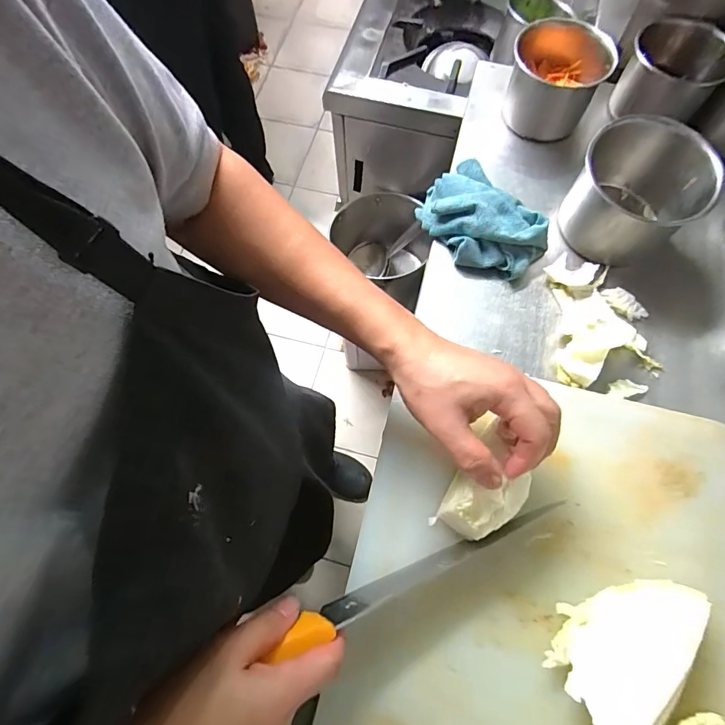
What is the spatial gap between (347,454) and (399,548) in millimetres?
919

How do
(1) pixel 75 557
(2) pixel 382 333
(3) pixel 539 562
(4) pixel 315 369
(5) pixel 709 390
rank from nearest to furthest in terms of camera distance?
(1) pixel 75 557
(2) pixel 382 333
(3) pixel 539 562
(5) pixel 709 390
(4) pixel 315 369

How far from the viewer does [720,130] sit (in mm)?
542

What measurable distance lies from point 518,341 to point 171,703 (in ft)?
1.40

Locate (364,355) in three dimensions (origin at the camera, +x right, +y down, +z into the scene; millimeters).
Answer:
(6, -24, 1371)

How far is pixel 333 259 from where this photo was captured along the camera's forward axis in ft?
1.12

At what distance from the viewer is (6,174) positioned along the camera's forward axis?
5.39 inches

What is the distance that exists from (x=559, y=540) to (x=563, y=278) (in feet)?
0.95

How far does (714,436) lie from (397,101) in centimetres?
72.6

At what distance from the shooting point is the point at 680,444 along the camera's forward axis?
0.40 metres

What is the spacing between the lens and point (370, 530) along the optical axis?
0.39 m

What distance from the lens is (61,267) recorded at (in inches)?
6.62

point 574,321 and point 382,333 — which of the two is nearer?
point 382,333

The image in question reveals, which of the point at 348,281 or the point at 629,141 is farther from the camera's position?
the point at 629,141

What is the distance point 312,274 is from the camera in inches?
13.19

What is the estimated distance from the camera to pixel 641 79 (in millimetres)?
528

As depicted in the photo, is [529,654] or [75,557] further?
[529,654]

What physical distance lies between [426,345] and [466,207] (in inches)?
9.44

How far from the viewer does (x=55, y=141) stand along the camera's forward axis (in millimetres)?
173

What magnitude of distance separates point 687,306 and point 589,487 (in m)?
0.26

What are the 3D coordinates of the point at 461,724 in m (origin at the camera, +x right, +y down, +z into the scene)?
(0.079, 0.287, 0.336)

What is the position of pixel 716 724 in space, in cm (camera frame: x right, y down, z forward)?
(25.1, 25.7, 29.7)

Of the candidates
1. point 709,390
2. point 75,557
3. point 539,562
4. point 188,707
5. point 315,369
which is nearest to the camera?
point 75,557
